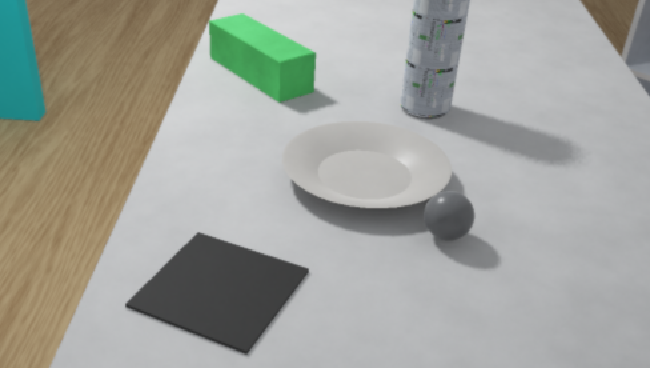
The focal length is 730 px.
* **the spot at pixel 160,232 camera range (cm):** 58.3
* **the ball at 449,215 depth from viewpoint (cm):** 57.4
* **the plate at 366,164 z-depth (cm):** 68.5
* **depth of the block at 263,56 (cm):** 78.8
